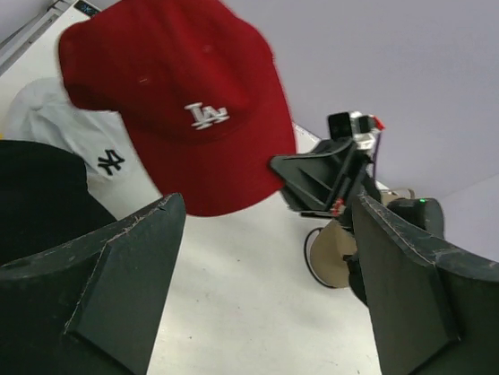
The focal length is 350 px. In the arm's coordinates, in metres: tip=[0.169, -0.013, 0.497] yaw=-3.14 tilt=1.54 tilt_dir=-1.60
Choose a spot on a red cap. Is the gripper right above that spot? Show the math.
Red cap: pixel (167, 58)
Going straight down, the gripper lands at: (53, 348)
Gap right in the image ≈ -0.040 m (as if seen from straight overhead; perspective puts the point's pixel right of the landing spot)
Gap up in the image ≈ 0.163 m
Image right, in the arm's axes = (cos(yaw), sin(yaw)) = (cos(-3.14), sin(-3.14)) = (-1.000, -0.002)
Image up, in the arm's axes = (-sin(yaw), cos(yaw)) = (0.002, -1.000)
Move = gap right · image right + gap up · image up = -0.040 · (-1.000, -0.002) + 0.163 · (0.002, -1.000) = (0.040, -0.163) m
Target = tip + move = (0.169, -0.013) + (0.040, -0.163) = (0.209, -0.176) m
Length of the move = √(0.040² + (-0.163)²) = 0.168 m
Lined up (within 0.02 m)? 0.168 ≥ 0.02, so no
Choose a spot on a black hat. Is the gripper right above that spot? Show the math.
Black hat: pixel (48, 209)
Going straight down, the gripper lands at: (53, 348)
Gap right in the image ≈ -0.073 m
Gap up in the image ≈ 0.122 m
Image right, in the arm's axes = (cos(yaw), sin(yaw)) = (cos(-3.14), sin(-3.14)) = (-1.000, -0.002)
Image up, in the arm's axes = (-sin(yaw), cos(yaw)) = (0.002, -1.000)
Move = gap right · image right + gap up · image up = -0.073 · (-1.000, -0.002) + 0.122 · (0.002, -1.000) = (0.073, -0.122) m
Target = tip + move = (0.169, -0.013) + (0.073, -0.122) = (0.242, -0.135) m
Length of the move = √(0.073² + (-0.122)²) = 0.142 m
Lined up (within 0.02 m)? 0.142 ≥ 0.02, so no
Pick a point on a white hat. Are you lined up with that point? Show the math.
White hat: pixel (40, 115)
Going straight down, the gripper lands at: (53, 348)
Gap right in the image ≈ -0.126 m
Gap up in the image ≈ 0.241 m
Image right, in the arm's axes = (cos(yaw), sin(yaw)) = (cos(-3.14), sin(-3.14)) = (-1.000, -0.002)
Image up, in the arm's axes = (-sin(yaw), cos(yaw)) = (0.002, -1.000)
Move = gap right · image right + gap up · image up = -0.126 · (-1.000, -0.002) + 0.241 · (0.002, -1.000) = (0.126, -0.241) m
Target = tip + move = (0.169, -0.013) + (0.126, -0.241) = (0.295, -0.254) m
Length of the move = √(0.126² + (-0.241)²) = 0.272 m
Lined up (within 0.02 m)? 0.272 ≥ 0.02, so no
